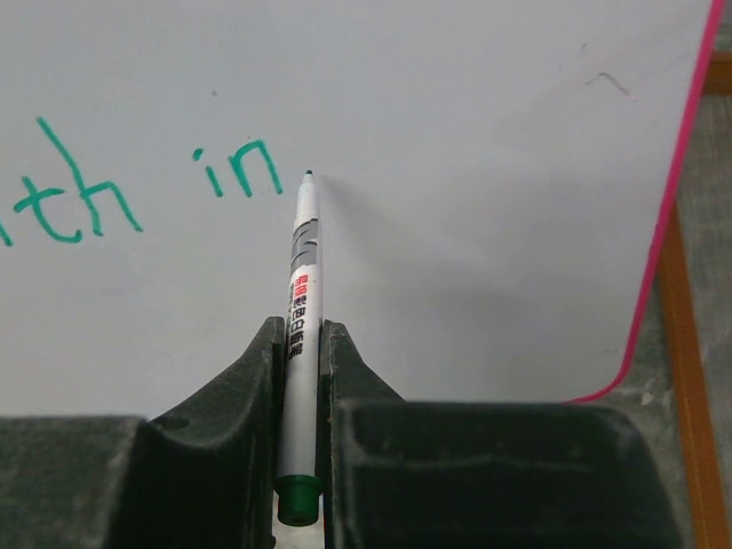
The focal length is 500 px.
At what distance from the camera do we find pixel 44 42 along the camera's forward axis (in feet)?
0.539

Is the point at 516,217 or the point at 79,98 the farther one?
the point at 516,217

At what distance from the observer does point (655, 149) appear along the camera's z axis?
24.7 centimetres

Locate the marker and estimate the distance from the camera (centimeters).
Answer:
(305,263), 15.2 centimeters

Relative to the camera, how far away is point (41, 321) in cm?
22.0

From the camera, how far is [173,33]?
173 mm

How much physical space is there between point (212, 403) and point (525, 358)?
256mm

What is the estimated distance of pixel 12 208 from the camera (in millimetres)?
191

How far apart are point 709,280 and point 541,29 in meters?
0.310

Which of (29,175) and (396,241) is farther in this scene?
(396,241)

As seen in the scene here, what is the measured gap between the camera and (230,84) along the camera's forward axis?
0.186 metres

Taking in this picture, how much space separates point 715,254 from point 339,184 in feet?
1.174

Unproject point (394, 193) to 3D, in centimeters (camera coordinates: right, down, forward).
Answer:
(1.2, -3.7, 22.8)

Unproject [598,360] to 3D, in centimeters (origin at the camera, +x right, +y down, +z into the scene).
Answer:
(14.8, 5.5, 32.6)

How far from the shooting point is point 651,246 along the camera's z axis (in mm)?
281

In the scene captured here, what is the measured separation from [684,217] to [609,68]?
269mm

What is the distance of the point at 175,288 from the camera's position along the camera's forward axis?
0.747 feet
